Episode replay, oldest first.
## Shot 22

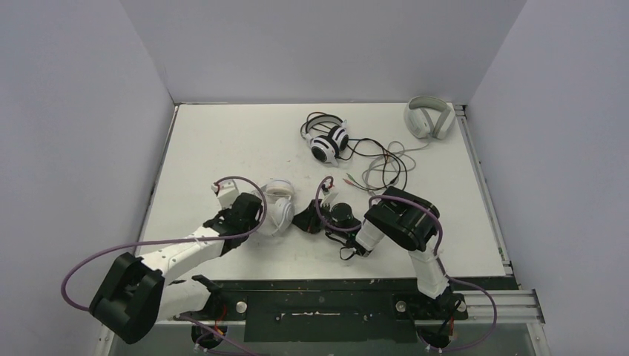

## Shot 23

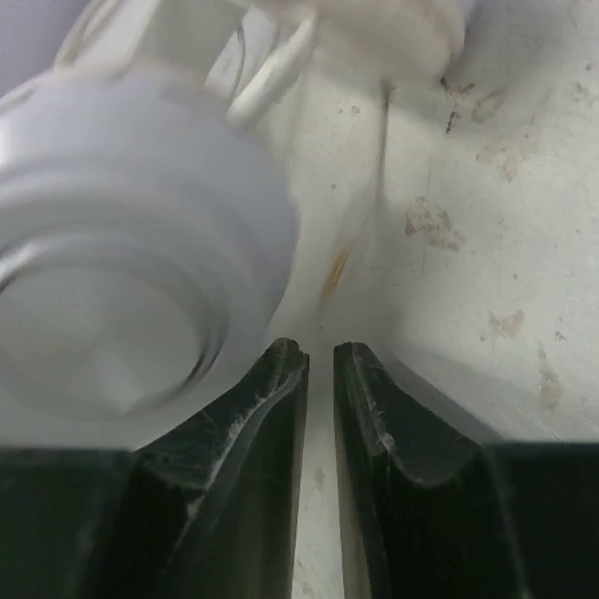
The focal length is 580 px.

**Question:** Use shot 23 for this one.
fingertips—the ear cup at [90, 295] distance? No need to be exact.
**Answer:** About 6 cm from the ear cup at [90, 295].

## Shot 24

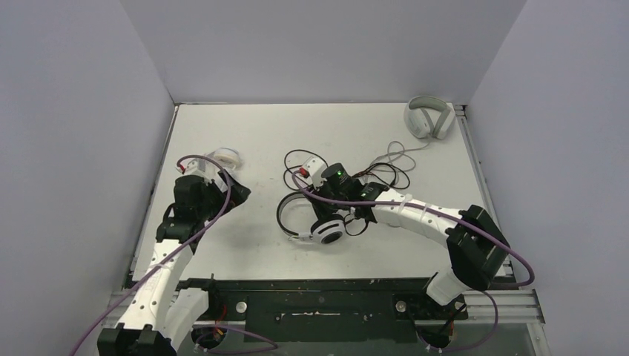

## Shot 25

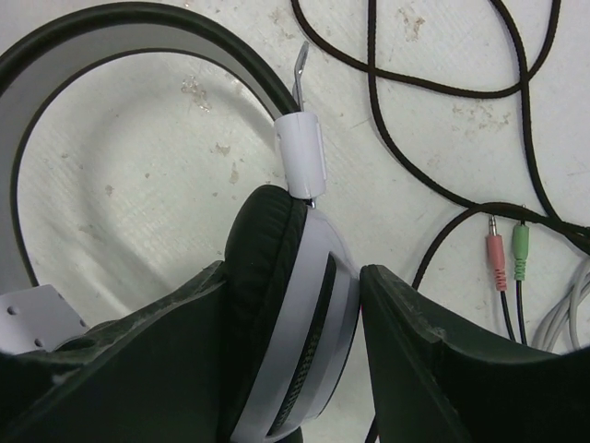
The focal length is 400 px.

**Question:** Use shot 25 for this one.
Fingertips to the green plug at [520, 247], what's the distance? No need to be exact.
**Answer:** Around 17 cm to the green plug at [520, 247].

